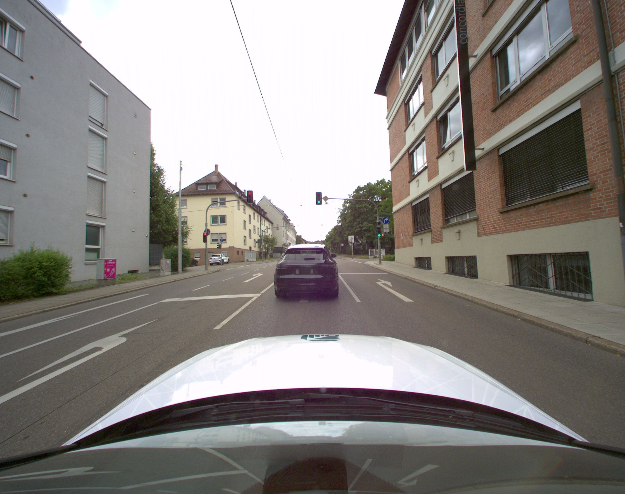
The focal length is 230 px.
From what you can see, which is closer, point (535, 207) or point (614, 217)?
point (614, 217)

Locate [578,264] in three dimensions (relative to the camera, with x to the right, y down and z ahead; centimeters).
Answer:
(656, 48, 586)

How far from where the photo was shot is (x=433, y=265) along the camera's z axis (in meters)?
13.2

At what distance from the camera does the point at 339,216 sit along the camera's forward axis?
53.9 metres

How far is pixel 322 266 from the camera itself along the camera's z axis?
21.9ft

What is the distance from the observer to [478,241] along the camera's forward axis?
943 cm

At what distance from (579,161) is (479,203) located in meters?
3.49

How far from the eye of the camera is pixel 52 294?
912 centimetres

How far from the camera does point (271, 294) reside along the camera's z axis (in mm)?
7654

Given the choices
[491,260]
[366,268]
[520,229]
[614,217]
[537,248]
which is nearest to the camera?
[614,217]

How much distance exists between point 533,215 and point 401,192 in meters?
11.3

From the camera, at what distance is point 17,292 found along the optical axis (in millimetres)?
8007

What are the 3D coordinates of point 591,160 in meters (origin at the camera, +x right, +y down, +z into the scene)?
(6.45, -1.97, 5.49)

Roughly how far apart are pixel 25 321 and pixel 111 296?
10.3 feet

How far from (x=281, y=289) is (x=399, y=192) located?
14.6 metres

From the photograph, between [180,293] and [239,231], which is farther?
[239,231]

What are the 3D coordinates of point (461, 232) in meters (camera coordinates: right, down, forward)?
(6.49, -0.59, 10.51)

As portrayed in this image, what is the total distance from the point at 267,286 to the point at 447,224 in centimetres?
903

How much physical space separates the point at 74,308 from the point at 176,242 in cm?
1510

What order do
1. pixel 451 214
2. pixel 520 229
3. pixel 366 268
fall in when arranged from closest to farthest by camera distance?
1. pixel 520 229
2. pixel 451 214
3. pixel 366 268

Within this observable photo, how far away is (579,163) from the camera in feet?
19.2

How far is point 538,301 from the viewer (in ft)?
18.7

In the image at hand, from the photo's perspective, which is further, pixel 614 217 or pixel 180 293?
pixel 180 293
